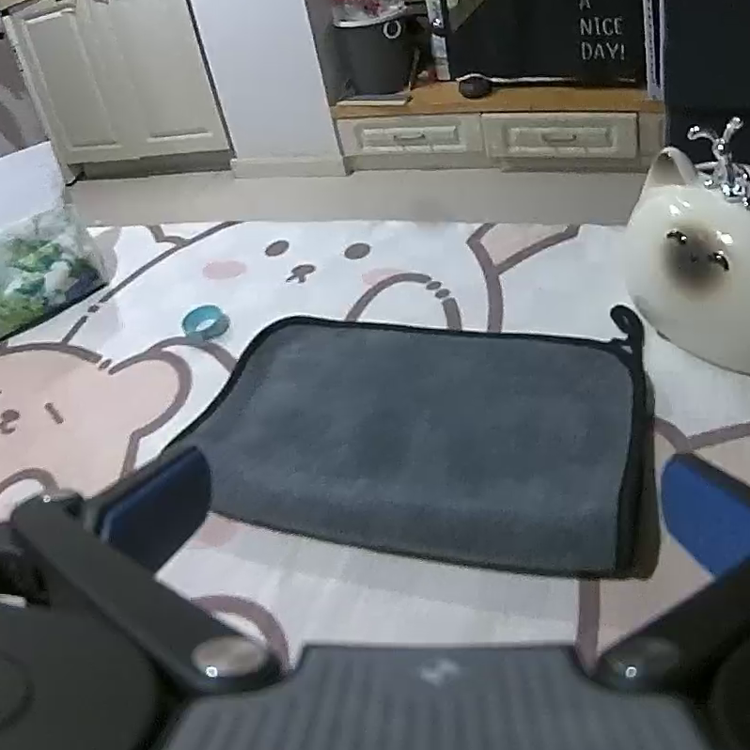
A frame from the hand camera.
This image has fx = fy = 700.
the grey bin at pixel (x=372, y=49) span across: 23.1 cm
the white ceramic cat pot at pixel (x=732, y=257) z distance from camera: 41.7 cm
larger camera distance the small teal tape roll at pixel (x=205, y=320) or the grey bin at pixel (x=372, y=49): The grey bin
